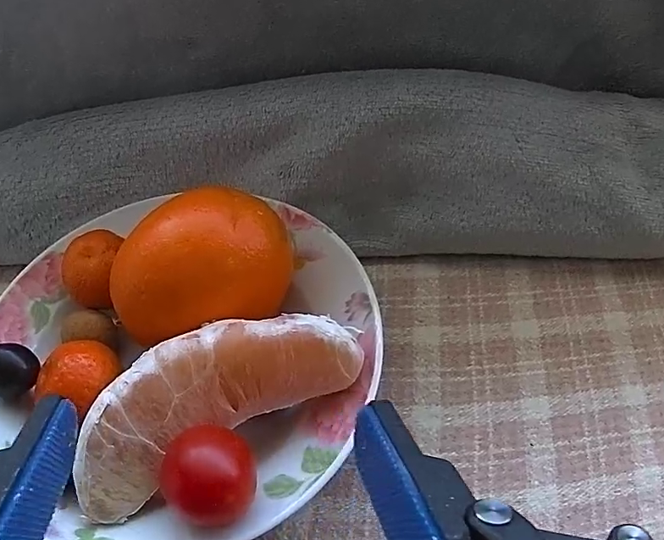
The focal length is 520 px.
- What's the z-distance of the floral plate at (x=365, y=302) from the camera? Round it. Reply in plain English.
- That's 20 cm.
- What's the z-distance of the peeled pomelo wedge at (x=221, y=378) from the camera? Round it. Reply in plain English.
- That's 16 cm.
- What's the z-distance of the checked pink cloth at (x=589, y=382) from the camera? Round it. Reply in plain English.
- That's 20 cm.
- What's the z-distance of the red tomato at (x=208, y=475) from the camera? Round it. Reply in plain English.
- That's 14 cm.
- What's the z-distance of pixel (x=32, y=489) from the camera? Round it. Reply in plain English.
- That's 8 cm.
- What's the z-distance of pixel (x=108, y=397) from the camera? Round it. Reply in plain English.
- That's 15 cm.
- Depth check: which is nearer the camera, pixel (x=533, y=472) or pixel (x=511, y=254)? Reply in plain English.
- Closer: pixel (x=533, y=472)
